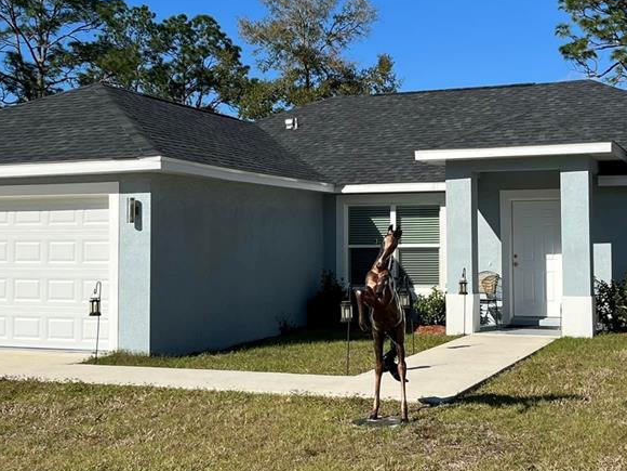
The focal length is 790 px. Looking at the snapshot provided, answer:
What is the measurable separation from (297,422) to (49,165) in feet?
22.8

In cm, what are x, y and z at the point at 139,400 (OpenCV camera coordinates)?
(-185, 175, 861)

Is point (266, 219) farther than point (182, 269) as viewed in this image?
Yes

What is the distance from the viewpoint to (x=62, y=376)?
33.7 ft

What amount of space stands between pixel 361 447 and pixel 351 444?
125 millimetres

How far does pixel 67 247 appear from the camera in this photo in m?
12.7

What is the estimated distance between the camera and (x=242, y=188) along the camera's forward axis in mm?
14117

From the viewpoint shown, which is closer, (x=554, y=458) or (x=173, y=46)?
(x=554, y=458)

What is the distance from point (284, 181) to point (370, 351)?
3.92 meters

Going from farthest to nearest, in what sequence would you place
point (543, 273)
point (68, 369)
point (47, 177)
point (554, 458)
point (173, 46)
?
point (173, 46), point (543, 273), point (47, 177), point (68, 369), point (554, 458)

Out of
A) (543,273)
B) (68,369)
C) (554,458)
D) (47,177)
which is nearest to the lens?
(554,458)

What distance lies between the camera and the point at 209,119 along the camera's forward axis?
56.7ft

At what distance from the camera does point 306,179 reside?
52.1 ft

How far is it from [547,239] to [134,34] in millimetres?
31982

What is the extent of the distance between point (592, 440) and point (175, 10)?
131ft

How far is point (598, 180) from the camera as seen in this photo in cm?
1474

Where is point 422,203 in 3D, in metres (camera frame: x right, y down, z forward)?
(2.26, -0.68, 16.35)

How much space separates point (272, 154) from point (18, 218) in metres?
5.73

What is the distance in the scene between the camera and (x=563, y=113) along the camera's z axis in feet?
53.9

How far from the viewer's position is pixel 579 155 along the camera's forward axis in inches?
531

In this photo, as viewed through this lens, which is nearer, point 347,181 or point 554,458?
point 554,458

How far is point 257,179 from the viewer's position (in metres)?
14.1

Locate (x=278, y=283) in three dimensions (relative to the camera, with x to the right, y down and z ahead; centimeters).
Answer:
(-67, 90, 1529)
